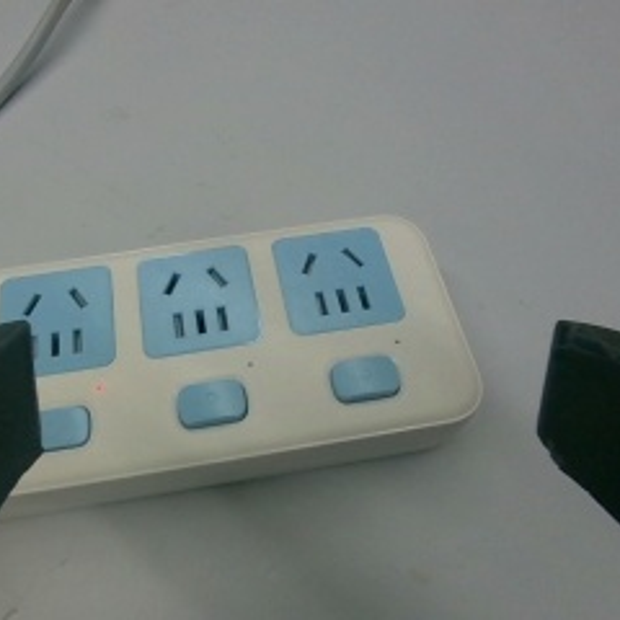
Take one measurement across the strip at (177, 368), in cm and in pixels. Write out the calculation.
Real size: about 7.3 cm
Edges: (159, 245), (195, 483)
Size in the image = sqrt((195 - 159)^2 + (483 - 245)^2) = 241 px
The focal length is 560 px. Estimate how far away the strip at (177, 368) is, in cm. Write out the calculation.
Depth = focal length * real size / size in the image = 560 * 7.3 / 241 = 17.0 cm
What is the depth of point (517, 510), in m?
0.163
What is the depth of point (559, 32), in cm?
26.7
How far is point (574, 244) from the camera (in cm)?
20.8
